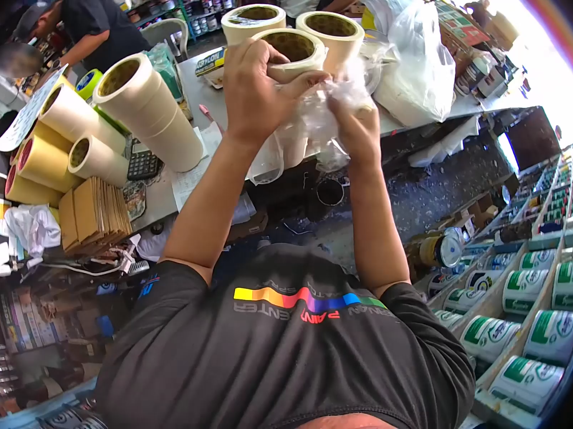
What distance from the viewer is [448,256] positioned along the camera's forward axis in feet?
2.795

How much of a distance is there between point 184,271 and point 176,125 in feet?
0.919

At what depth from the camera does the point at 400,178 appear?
1543mm

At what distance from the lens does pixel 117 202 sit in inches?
16.94

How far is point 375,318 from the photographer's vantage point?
22.8 cm

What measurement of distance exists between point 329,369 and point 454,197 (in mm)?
2022

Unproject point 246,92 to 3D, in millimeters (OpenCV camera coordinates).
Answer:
(-38, -125, 197)

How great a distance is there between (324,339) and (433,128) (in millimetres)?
999

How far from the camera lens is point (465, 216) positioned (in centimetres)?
119.9

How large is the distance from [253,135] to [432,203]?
1.858 m

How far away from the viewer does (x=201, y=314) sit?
0.654 feet

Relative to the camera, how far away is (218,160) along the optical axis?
25.7 centimetres

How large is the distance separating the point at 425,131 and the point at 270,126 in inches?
36.30

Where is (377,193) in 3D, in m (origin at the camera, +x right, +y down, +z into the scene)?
(0.127, -0.029, 0.288)

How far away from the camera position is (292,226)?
1.451 m

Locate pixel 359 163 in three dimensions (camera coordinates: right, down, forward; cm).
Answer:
(9.6, -6.6, 27.1)

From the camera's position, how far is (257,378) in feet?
0.462
